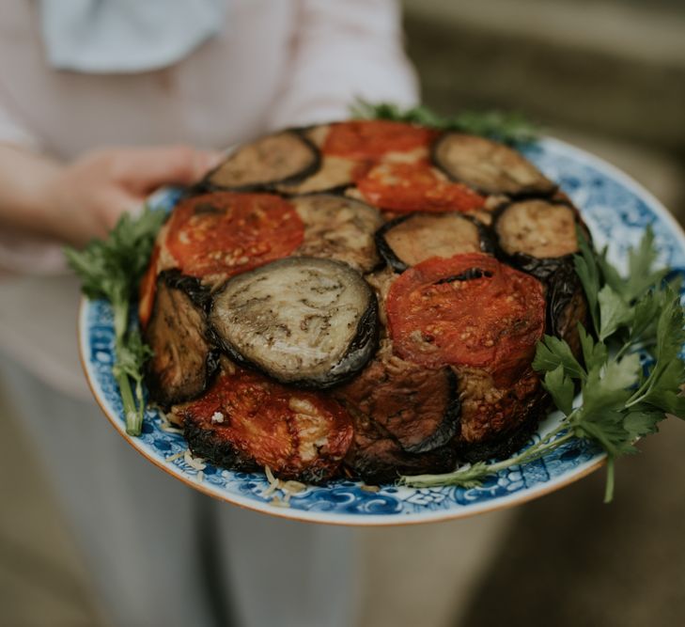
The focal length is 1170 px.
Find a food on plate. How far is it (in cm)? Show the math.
Position in the image: (361, 301)
Opposite edges: (150, 346), (571, 256)
Size in pixels = sqrt((571 - 150)^2 + (346 - 256)^2) = 431 px
True size ≈ 19.8 cm
Distance = focal length * true size / size in pixels = 1170 * 19.8 / 431 = 53.7 cm
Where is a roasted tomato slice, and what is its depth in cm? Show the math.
Position in the image: (268, 427)
Opposite edges: (183, 410), (350, 442)
Size in pixels = sqrt((350 - 183)^2 + (442 - 410)^2) = 170 px
True size ≈ 7.7 cm
Distance = focal length * true size / size in pixels = 1170 * 7.7 / 170 = 53.0 cm
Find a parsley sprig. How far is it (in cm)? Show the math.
Position in the image: (120, 289)
Opposite edges: (120, 218), (132, 434)
Size in pixels = sqrt((132 - 120)^2 + (434 - 218)^2) = 216 px
True size ≈ 11.1 cm
Distance = focal length * true size / size in pixels = 1170 * 11.1 / 216 = 60.1 cm
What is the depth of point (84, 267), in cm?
60.1
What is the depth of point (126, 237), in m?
0.606
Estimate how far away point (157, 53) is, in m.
0.677
